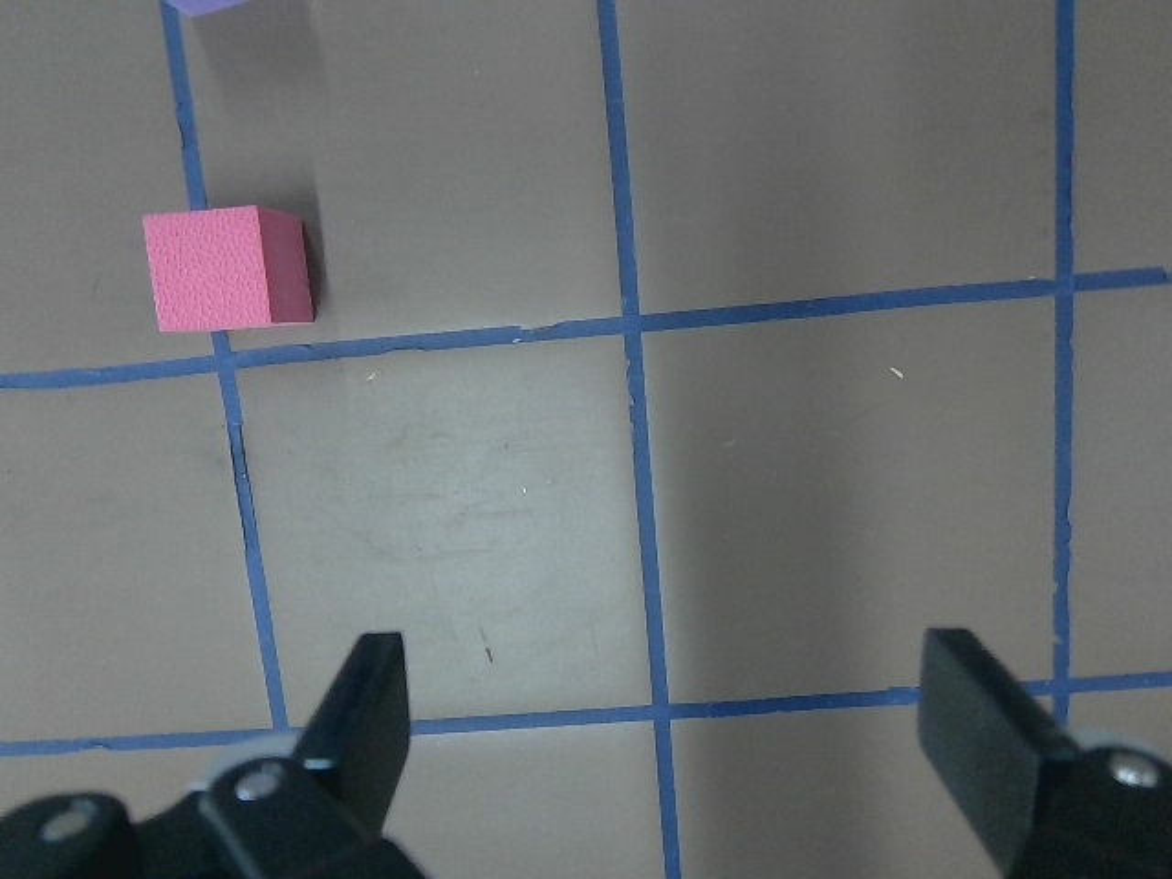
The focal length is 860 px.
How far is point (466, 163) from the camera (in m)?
0.477
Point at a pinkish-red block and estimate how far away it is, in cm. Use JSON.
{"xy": [229, 270], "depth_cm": 43.7}
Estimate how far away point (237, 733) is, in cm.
54.4
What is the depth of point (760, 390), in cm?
49.0
